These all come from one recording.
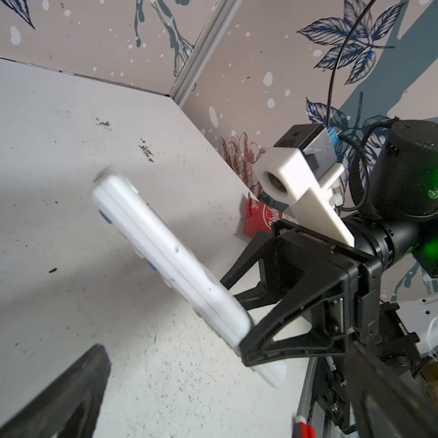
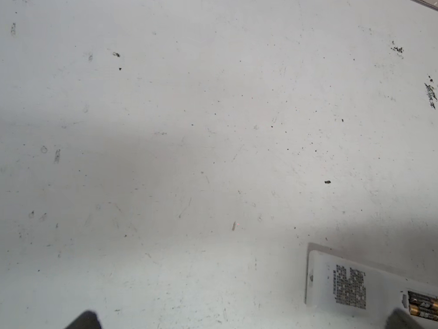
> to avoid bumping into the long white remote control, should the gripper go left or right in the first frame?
right
